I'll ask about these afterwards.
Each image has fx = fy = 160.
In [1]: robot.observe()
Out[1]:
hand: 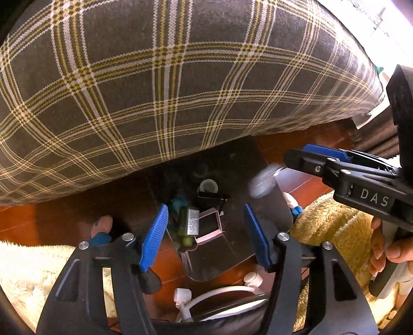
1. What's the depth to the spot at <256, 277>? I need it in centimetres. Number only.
35.1
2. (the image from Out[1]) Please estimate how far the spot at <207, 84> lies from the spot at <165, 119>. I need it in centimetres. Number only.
3.7
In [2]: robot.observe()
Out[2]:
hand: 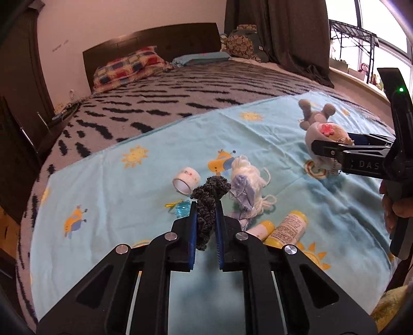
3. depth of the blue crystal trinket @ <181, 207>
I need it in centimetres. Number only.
20.2
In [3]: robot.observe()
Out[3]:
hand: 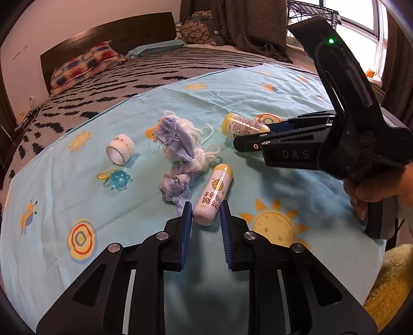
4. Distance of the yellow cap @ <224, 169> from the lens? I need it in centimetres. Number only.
14.5
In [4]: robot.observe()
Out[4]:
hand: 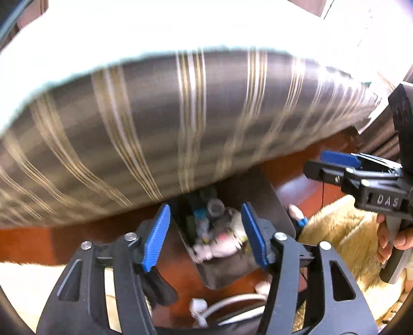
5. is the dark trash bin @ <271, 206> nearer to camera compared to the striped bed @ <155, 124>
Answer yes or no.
no
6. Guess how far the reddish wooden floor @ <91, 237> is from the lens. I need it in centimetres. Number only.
33.2
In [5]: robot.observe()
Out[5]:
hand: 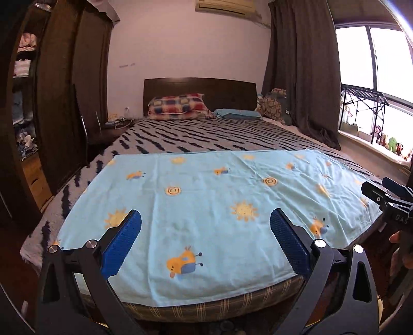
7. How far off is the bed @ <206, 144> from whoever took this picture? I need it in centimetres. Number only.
79.0
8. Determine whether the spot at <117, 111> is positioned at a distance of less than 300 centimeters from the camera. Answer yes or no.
yes
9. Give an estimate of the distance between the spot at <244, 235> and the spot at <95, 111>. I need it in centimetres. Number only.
189.1
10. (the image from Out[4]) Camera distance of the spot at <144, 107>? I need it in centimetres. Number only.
6.4
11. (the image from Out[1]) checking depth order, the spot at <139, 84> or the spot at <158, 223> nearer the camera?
spot at <139, 84>
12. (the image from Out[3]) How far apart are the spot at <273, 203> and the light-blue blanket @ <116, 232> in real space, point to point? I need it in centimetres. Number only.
15.0
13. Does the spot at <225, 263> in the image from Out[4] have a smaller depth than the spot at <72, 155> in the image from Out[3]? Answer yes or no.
no
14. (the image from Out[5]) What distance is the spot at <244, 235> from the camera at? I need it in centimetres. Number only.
27.3
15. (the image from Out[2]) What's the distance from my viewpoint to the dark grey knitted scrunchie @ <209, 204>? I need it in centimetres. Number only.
11.0
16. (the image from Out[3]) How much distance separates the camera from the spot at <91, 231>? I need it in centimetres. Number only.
11.9
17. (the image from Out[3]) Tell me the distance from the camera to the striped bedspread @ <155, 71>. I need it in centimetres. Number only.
51.5
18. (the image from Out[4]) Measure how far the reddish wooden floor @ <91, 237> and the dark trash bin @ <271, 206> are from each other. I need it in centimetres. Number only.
48.1
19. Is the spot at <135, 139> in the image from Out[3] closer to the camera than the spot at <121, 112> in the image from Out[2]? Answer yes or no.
yes
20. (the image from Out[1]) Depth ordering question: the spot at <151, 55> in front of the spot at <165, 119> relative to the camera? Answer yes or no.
yes
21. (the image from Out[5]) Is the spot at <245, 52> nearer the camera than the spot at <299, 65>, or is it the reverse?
spot at <299, 65>
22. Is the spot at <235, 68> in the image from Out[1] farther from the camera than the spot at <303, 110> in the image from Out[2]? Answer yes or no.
no
